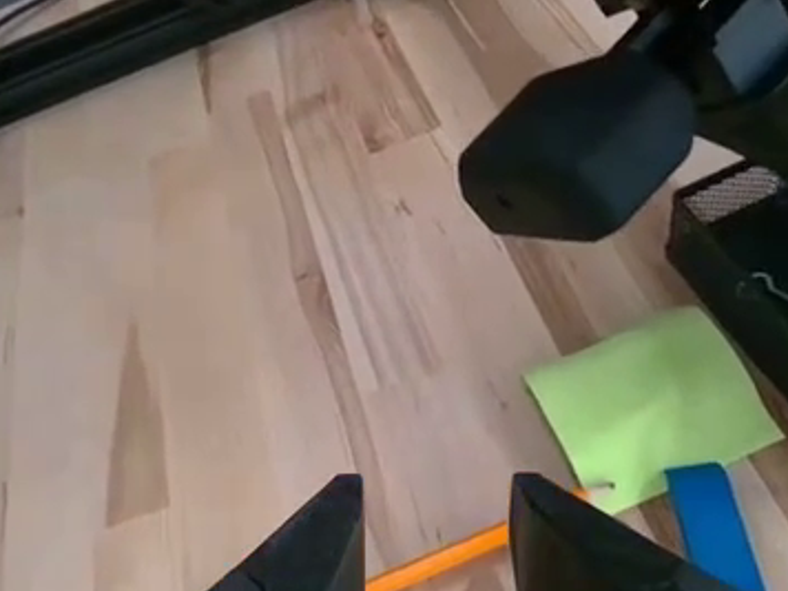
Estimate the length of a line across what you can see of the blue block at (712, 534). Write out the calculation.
Physical size ≈ 2.2 cm
Endpoints: (681, 544), (745, 524)
Size in the image = √((745 - 681)² + (544 - 524)²) = 67 px
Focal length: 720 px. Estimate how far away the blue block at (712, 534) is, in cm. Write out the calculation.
Depth = focal length · physical size / size in the image = 720 · 2.2 / 67 = 23.6 cm
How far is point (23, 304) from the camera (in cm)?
41.1
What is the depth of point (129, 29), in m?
0.520
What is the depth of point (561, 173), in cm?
18.2
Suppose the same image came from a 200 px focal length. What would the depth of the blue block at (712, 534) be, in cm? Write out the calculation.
Depth = focal length · physical size / size in the image = 200 · 2.2 / 67 = 6.6 cm
